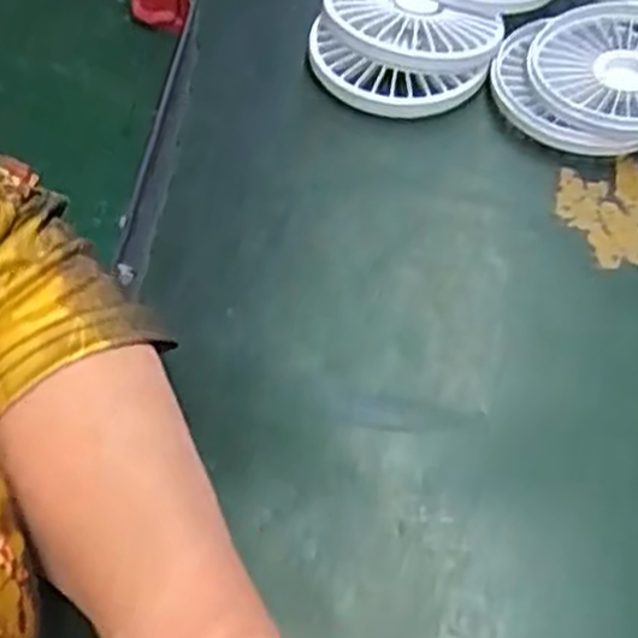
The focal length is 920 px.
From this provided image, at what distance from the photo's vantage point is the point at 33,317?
290mm

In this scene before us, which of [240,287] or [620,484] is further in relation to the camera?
[240,287]

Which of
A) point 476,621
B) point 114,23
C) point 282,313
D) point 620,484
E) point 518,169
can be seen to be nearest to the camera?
point 476,621

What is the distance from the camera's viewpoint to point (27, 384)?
0.909ft

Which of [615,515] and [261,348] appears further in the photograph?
[261,348]

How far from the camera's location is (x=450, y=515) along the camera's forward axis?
1.054 feet

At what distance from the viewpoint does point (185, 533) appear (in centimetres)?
24.6

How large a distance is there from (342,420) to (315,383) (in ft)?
0.059

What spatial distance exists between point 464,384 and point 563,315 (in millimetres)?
56

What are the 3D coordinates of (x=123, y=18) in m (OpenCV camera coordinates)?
(-0.306, -0.470, 1.443)

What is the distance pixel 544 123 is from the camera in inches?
17.22

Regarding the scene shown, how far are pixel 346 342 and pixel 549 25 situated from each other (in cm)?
22.1

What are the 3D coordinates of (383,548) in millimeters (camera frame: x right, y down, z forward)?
(22, 79, 317)

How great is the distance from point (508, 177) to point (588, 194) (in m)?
0.037

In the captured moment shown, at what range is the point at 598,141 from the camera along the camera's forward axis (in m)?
0.432

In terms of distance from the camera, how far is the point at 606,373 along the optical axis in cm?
35.8

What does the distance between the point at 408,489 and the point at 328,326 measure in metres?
0.075

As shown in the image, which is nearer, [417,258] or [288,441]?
[288,441]

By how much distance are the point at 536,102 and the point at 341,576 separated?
24.6 centimetres

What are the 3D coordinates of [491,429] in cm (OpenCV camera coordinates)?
(6.4, 4.1, 34.1)

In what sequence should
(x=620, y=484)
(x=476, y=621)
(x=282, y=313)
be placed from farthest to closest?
(x=282, y=313) → (x=620, y=484) → (x=476, y=621)

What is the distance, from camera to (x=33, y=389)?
0.906 feet

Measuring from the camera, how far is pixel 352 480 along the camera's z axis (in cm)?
32.7
